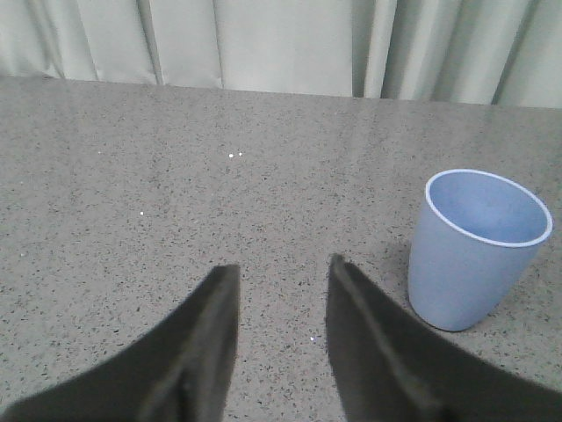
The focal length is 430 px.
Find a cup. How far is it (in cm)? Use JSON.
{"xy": [483, 226], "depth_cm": 32.7}
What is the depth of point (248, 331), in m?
0.318
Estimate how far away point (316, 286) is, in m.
0.356
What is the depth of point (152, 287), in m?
0.344
